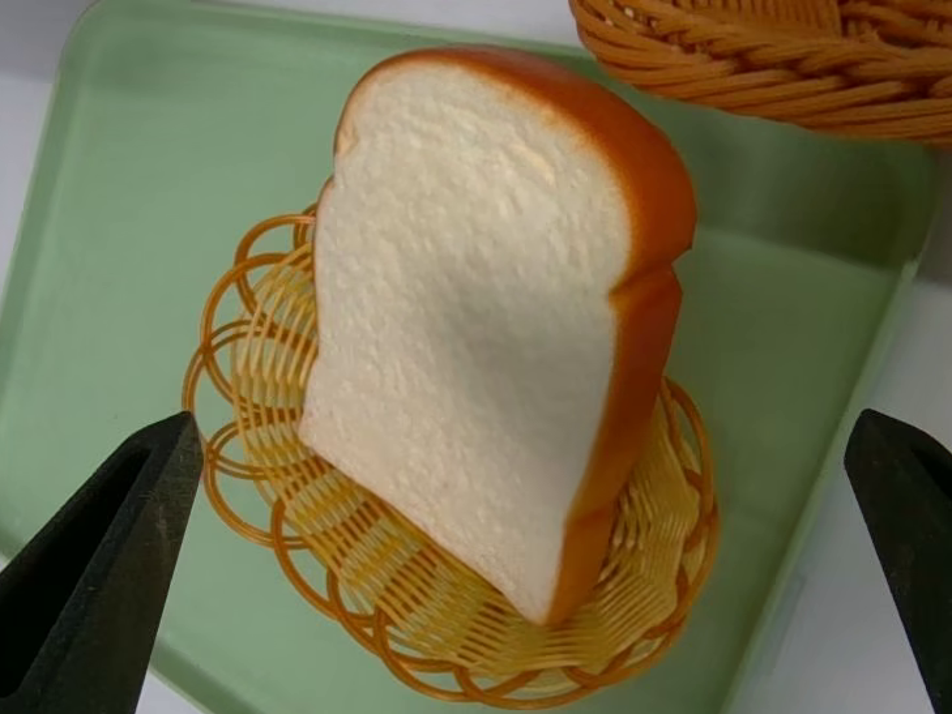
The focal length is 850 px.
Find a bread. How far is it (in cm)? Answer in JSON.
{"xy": [508, 204], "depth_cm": 18.8}
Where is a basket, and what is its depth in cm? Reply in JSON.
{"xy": [415, 605], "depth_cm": 25.4}
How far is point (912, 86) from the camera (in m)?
0.149
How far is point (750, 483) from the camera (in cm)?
24.2
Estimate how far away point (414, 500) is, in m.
0.253
